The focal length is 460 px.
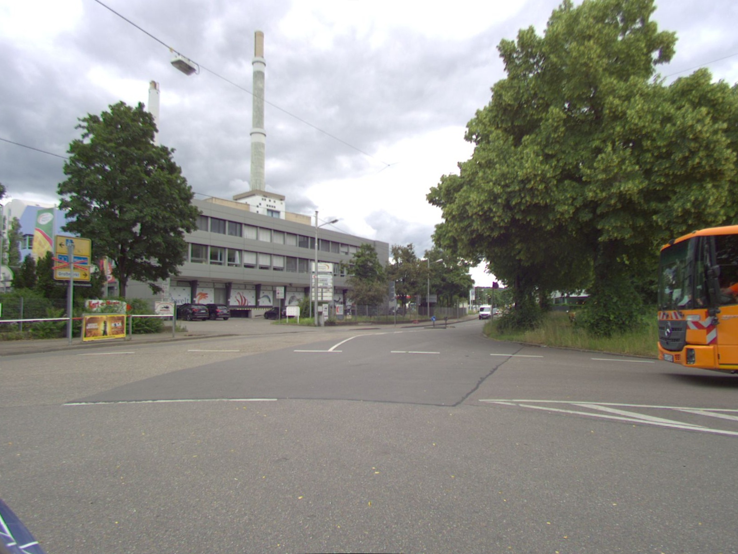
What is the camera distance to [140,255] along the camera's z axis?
22392 mm

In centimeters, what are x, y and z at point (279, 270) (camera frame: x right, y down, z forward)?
(-1173, -85, 5971)

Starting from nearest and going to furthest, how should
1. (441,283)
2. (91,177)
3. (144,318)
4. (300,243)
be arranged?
(144,318) → (91,177) → (300,243) → (441,283)

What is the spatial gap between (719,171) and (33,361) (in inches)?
776

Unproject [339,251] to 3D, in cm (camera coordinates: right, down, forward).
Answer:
(-455, -379, 7102)

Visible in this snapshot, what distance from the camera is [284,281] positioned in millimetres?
60074

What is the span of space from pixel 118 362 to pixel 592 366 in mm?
11511

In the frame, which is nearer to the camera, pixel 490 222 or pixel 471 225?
pixel 490 222

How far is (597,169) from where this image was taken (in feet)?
49.5

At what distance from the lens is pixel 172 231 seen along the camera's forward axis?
23.9 m

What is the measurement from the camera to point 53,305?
1907 centimetres

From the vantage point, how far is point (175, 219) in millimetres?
23525

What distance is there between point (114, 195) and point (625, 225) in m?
22.4

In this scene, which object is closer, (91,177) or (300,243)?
(91,177)

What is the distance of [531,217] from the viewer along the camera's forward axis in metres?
16.6

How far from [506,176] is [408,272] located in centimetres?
4172

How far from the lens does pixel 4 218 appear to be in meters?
29.5

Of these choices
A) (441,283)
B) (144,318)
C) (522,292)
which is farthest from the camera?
(441,283)

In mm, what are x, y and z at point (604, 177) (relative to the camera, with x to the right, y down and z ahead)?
(7513, -3067, 14903)

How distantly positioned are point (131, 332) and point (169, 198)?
784cm

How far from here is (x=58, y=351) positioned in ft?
46.8

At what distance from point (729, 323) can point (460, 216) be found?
11.6 metres

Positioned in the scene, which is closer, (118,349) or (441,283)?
(118,349)
